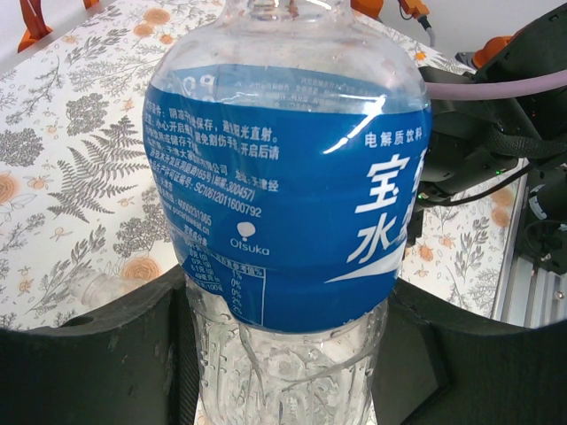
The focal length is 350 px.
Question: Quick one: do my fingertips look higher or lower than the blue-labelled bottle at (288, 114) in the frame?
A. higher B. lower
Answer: B

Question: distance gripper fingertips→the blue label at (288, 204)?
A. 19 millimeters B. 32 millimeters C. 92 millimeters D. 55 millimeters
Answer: C

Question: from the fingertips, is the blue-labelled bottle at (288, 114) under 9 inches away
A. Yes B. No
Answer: A

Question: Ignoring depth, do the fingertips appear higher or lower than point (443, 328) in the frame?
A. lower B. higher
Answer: B

